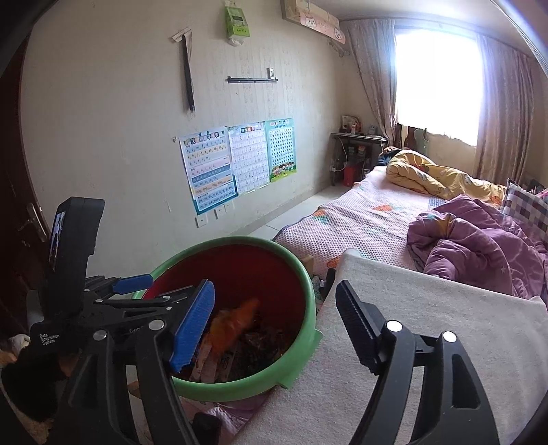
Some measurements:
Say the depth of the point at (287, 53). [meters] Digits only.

1.49

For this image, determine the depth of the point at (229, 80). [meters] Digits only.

1.24

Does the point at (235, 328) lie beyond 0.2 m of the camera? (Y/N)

Y

